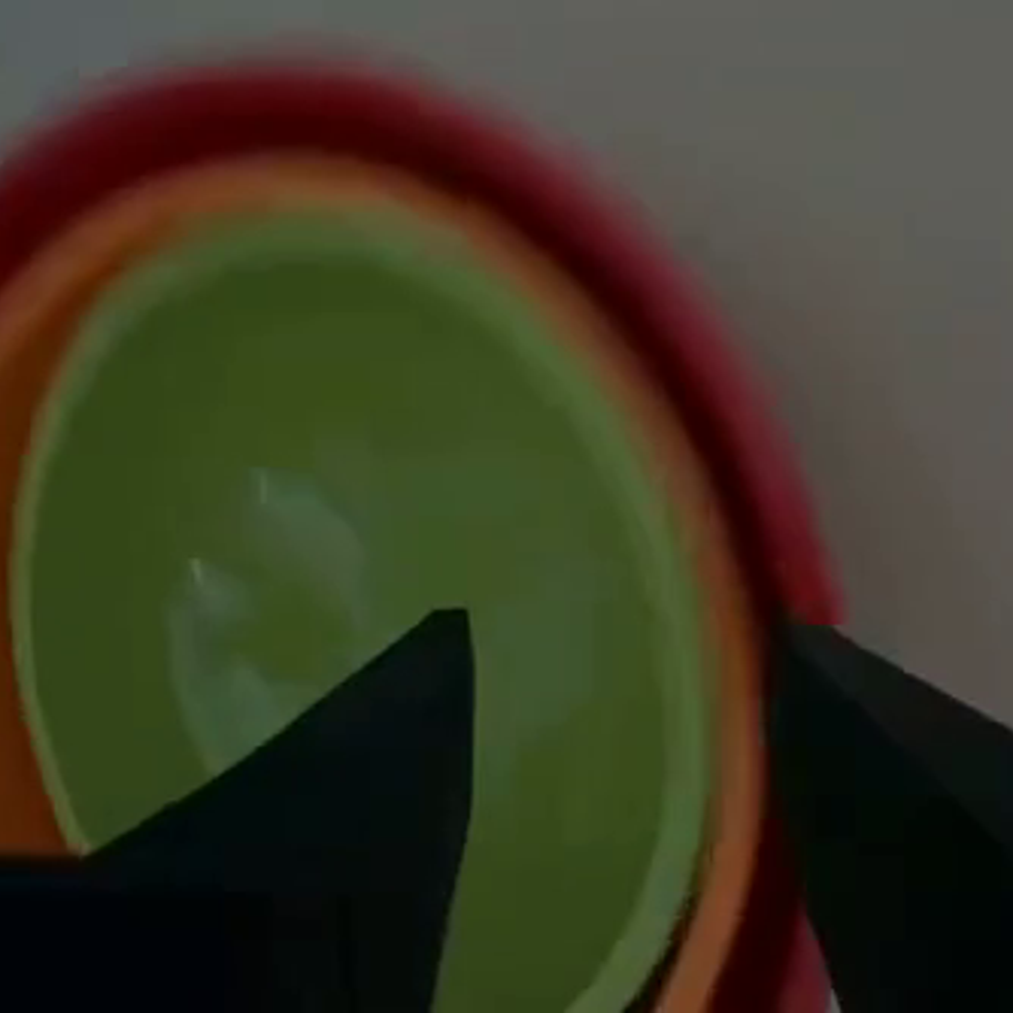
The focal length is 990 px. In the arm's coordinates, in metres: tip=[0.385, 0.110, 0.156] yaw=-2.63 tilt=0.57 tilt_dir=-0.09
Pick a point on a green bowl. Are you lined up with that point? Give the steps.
Green bowl: pixel (338, 456)
Where the gripper would land: (766, 566)
Gap right in the image ≈ -0.103 m
Gap up in the image ≈ 0.017 m
Image right, in the arm's axes = (cos(yaw), sin(yaw)) = (cos(-2.63), sin(-2.63)) = (-0.872, -0.490)
Image up, in the arm's axes = (-sin(yaw), cos(yaw)) = (0.490, -0.872)
Move = gap right * image right + gap up * image up = -0.103 * (-0.872, -0.490) + 0.017 * (0.490, -0.872) = (0.098, 0.036) m
New position = tip + move = (0.385, 0.110) + (0.098, 0.036) = (0.483, 0.146) m
Distance to move = sqrt(0.098^2 + 0.036^2) = 0.104 m
Lined up (within 0.02 m)? 0.104 >= 0.02, so no
